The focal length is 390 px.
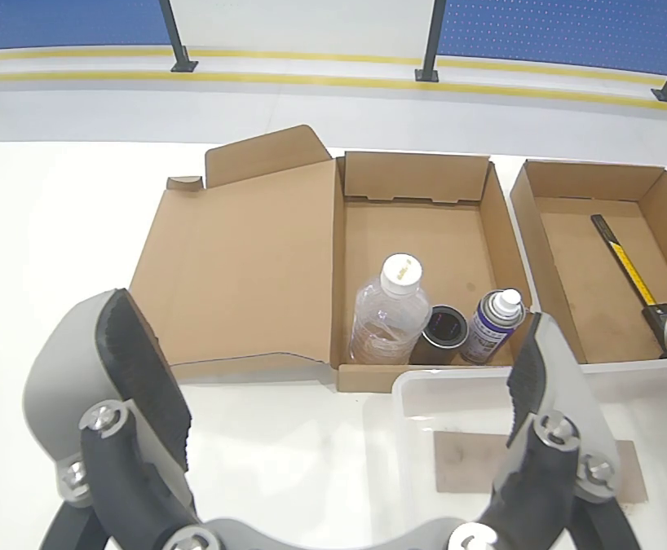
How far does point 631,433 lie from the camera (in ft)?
1.298

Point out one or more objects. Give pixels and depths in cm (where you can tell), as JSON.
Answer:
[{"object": "water bottle", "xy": [389, 310]}, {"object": "black tin", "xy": [444, 334], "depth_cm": 40.4}, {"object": "spray can", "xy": [493, 323], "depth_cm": 37.3}]

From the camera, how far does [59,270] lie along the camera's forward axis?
1.722 ft

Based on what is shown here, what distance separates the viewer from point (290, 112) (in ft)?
7.098

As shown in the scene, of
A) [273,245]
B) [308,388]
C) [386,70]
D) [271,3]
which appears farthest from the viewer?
[386,70]

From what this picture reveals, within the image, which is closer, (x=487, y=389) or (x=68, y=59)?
(x=487, y=389)

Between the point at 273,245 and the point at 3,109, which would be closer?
the point at 273,245

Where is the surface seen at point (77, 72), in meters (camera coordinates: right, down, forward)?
(-1.597, -1.260, 2.414)

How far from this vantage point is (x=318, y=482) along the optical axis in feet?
1.224

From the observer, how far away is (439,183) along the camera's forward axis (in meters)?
0.566

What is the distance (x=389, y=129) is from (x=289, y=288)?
1.823 m

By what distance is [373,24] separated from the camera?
7.201ft

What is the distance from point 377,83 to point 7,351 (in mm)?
2301

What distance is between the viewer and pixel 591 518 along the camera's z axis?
74 mm

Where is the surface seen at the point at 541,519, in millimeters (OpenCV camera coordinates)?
(37, 44, 66)

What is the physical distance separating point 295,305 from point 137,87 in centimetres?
252.8

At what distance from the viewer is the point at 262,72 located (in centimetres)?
236.8

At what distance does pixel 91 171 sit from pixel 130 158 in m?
0.065
